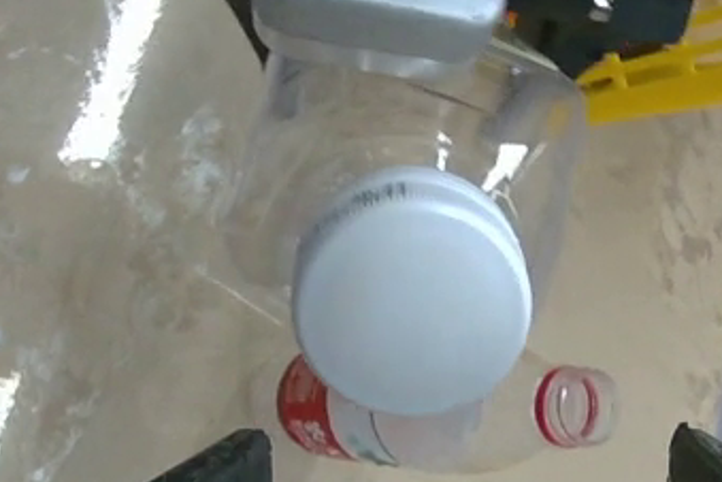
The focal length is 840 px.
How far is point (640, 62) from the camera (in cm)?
48.3
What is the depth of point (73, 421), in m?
0.403
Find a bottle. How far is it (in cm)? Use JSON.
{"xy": [395, 218], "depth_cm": 12.8}
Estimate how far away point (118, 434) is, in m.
0.416
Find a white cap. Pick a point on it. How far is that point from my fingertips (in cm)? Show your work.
Where the fingertips would meet: pixel (467, 448), depth ≈ 14.9 cm
White cap: pixel (412, 297), depth ≈ 13.2 cm
Forward = object depth − fingertip depth = 13.2 − 14.9 = -1.7 cm
Right of the fingertips ≈ -0.8 cm
Down from the fingertips ≈ -2.6 cm
Straight-line distance = √(forward² + right² + down²) = √((-1.7)² + (-0.8)² + (-2.6)²) = 3.2 cm
